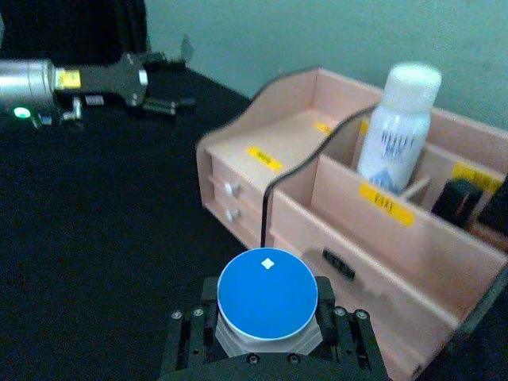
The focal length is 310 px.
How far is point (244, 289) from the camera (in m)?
0.143
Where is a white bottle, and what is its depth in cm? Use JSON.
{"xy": [398, 131], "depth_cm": 23.2}
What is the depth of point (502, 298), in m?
0.294
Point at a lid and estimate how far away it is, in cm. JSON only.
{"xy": [284, 309], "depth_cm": 13.6}
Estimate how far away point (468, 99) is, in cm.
36.0
